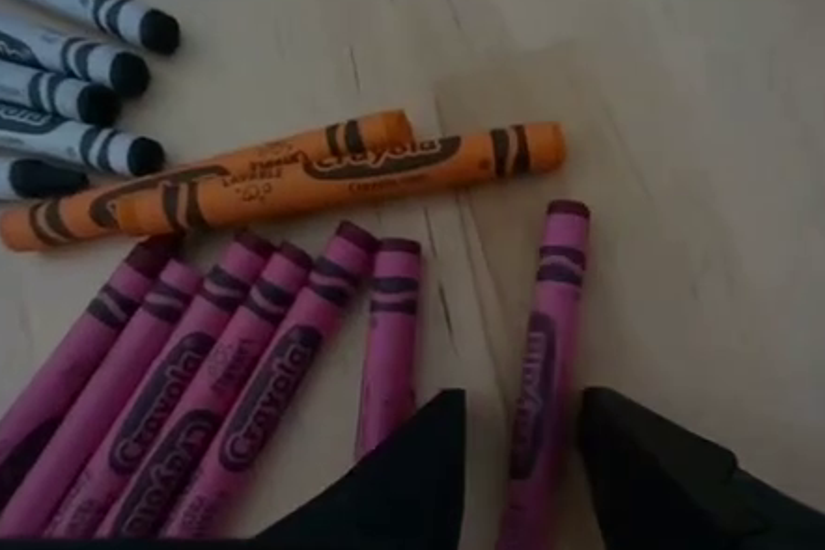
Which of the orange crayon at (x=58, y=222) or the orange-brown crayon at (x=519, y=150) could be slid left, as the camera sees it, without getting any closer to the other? The orange crayon
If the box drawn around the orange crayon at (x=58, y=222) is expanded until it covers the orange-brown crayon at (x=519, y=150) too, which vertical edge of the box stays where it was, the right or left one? Left
